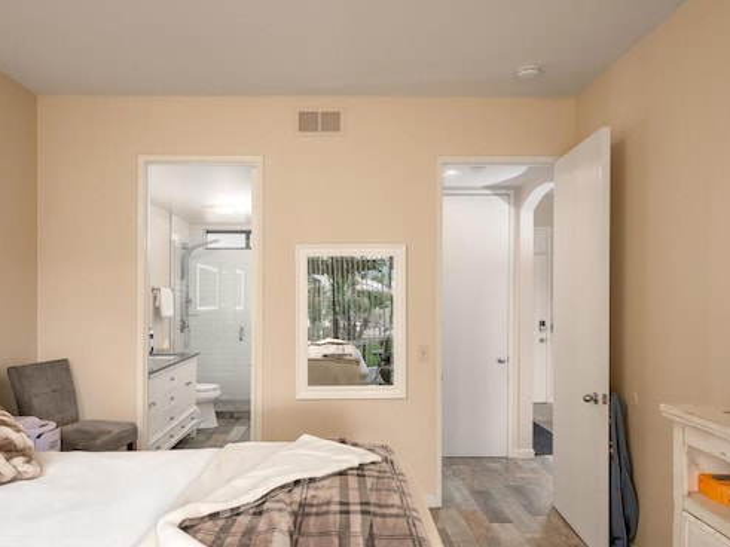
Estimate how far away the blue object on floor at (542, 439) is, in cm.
499.4
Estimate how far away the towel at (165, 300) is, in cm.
525.8
